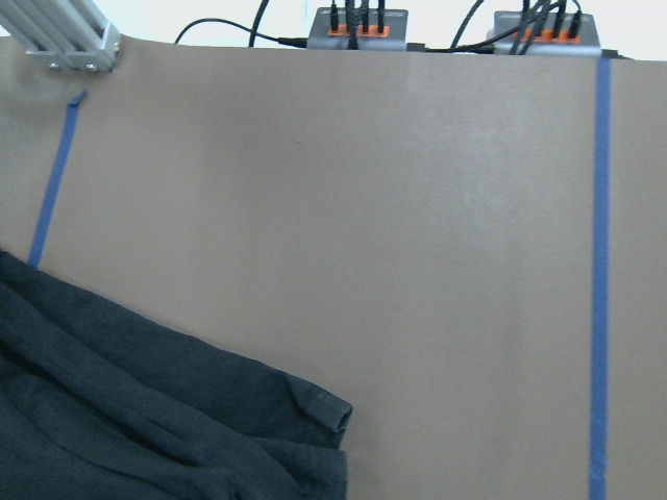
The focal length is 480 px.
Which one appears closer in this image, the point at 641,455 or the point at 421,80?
the point at 641,455

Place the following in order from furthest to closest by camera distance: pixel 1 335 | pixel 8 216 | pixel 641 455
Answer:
1. pixel 8 216
2. pixel 1 335
3. pixel 641 455

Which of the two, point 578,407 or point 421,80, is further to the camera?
point 421,80

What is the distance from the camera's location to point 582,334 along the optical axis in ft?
1.092

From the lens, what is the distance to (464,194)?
1.181ft

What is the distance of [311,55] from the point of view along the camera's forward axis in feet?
1.285

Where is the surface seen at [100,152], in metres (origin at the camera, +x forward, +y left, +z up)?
(0.379, 0.184, 0.076)

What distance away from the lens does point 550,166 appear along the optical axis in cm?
36.2

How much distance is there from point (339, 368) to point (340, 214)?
112 mm

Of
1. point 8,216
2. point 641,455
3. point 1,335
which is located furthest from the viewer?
point 8,216

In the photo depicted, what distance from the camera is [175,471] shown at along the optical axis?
321 millimetres

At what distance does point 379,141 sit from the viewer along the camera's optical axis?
372 millimetres

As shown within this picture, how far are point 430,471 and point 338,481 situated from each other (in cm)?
6.2

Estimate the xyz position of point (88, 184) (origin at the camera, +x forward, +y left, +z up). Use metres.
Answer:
(0.373, 0.191, 0.049)

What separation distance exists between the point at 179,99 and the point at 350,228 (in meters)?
0.175

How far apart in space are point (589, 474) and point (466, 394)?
92 millimetres

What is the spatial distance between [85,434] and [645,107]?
47.1 centimetres

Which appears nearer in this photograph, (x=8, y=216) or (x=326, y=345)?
(x=326, y=345)

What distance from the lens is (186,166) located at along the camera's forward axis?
37.4 cm

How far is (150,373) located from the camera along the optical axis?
33.3 cm

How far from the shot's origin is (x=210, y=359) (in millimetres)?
334

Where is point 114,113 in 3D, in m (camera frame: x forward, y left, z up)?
(0.387, 0.177, 0.109)

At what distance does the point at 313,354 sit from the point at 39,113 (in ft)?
0.967
